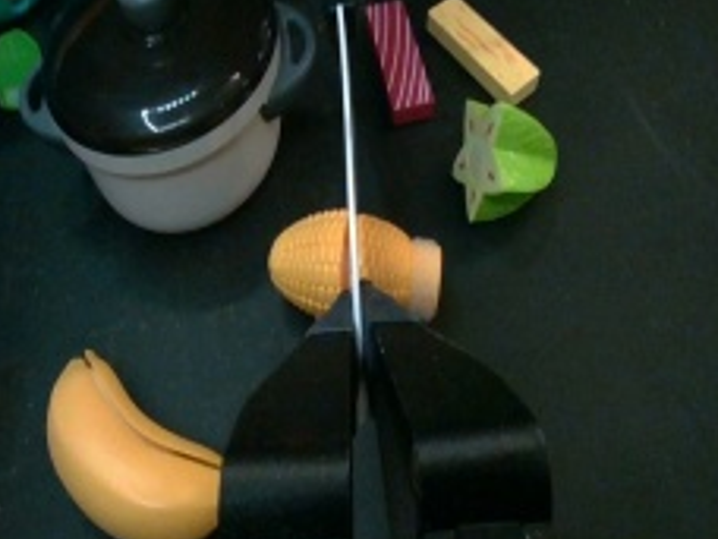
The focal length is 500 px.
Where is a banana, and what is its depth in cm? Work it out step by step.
Position in the image: (155, 490)
Opposite edges: (52, 403), (210, 533)
Span in the image = √((210 − 52)² + (533 − 403)²) = 205 px
Real span ≈ 6.9 cm
Depth = focal length × real span ÷ span in the image = 500 × 6.9 ÷ 205 = 16.8 cm
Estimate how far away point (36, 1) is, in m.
0.317
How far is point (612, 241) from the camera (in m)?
0.239
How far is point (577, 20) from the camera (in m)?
0.315
